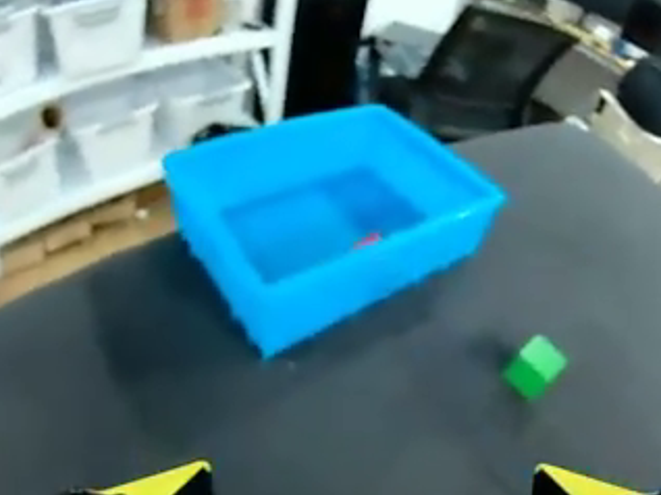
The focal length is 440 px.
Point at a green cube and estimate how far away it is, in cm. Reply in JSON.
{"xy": [541, 360], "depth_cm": 29.5}
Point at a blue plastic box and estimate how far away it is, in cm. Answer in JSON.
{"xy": [314, 215], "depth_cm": 38.5}
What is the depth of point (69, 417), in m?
0.226
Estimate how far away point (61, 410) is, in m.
0.227
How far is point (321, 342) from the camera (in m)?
0.305
